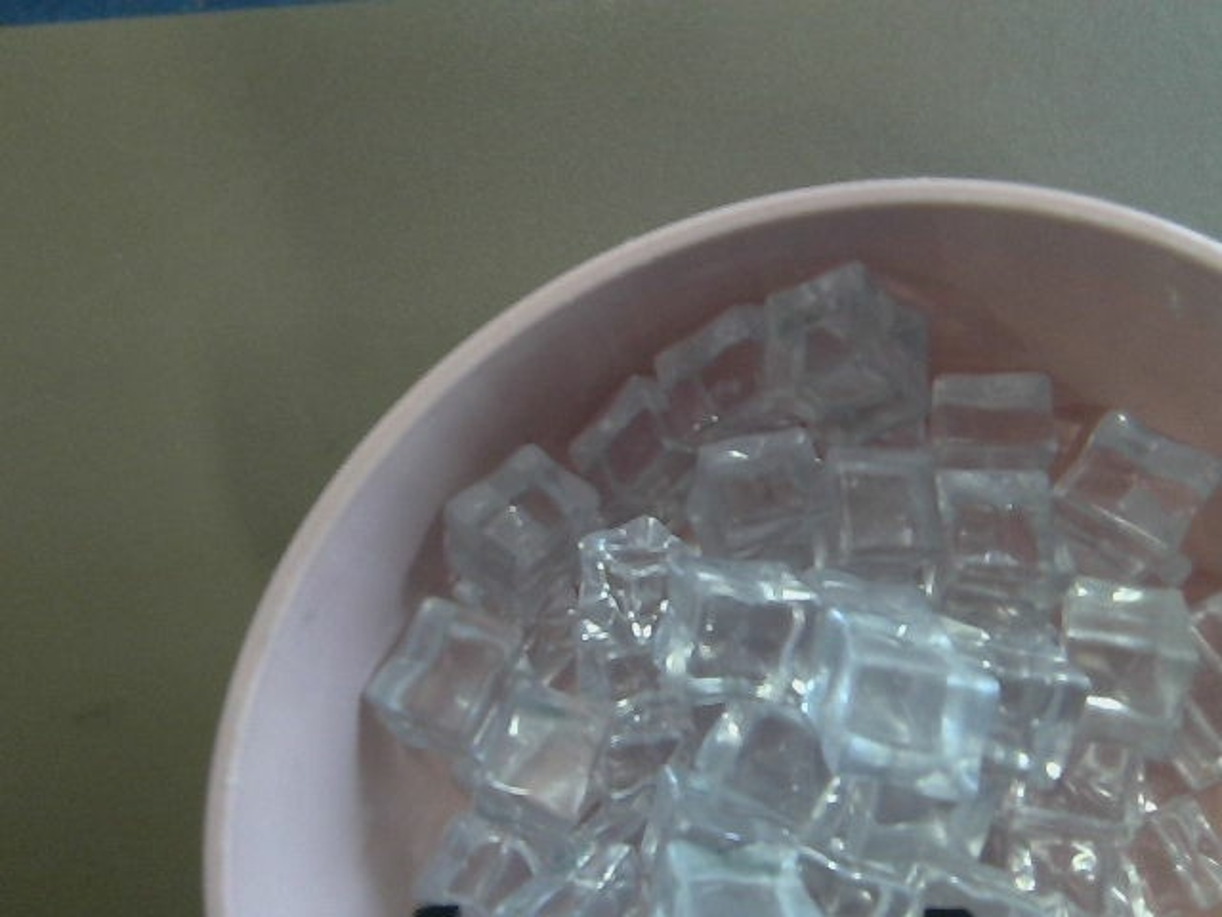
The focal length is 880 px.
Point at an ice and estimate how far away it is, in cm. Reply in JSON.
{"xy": [760, 488], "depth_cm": 16.8}
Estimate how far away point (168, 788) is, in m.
0.222
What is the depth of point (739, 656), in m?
0.161
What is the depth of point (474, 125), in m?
0.211
